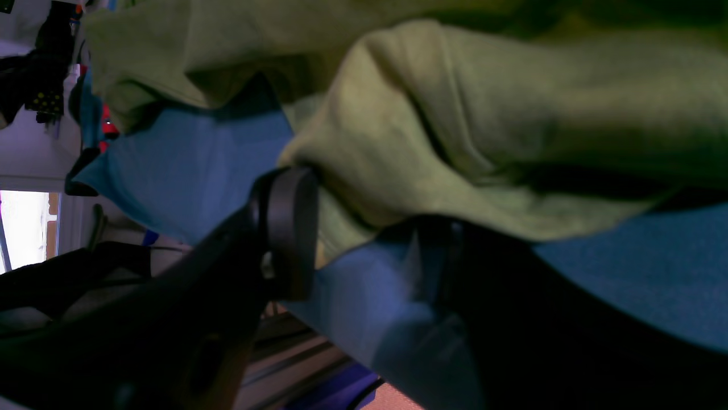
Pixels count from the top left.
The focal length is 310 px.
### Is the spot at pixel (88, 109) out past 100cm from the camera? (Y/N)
N

